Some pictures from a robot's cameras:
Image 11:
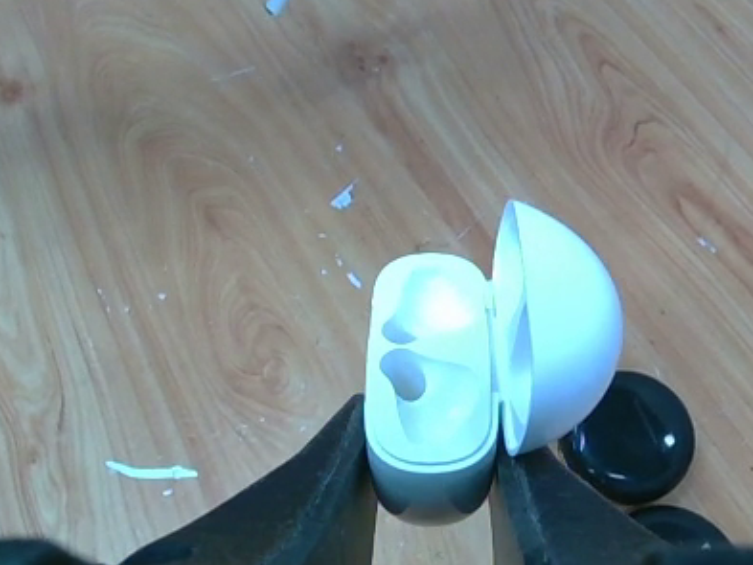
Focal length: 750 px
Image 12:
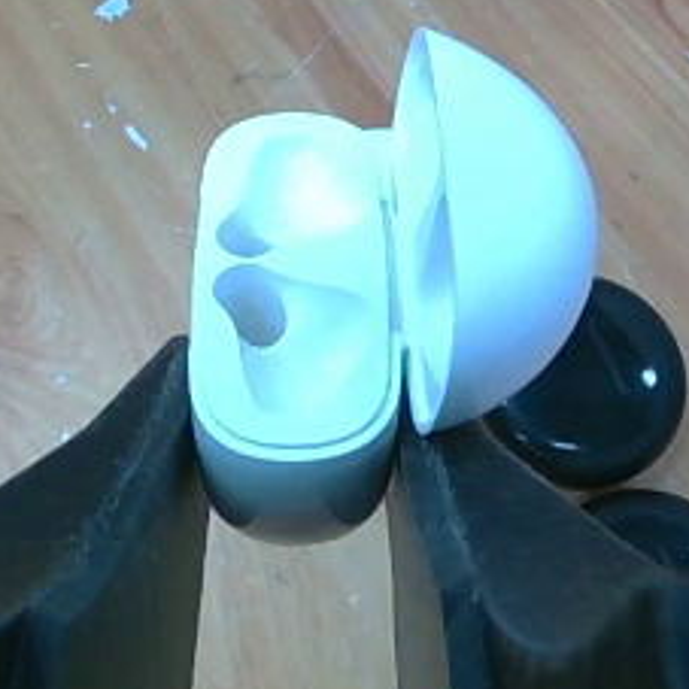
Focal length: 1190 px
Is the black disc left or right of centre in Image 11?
right

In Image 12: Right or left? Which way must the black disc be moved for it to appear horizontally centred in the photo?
left

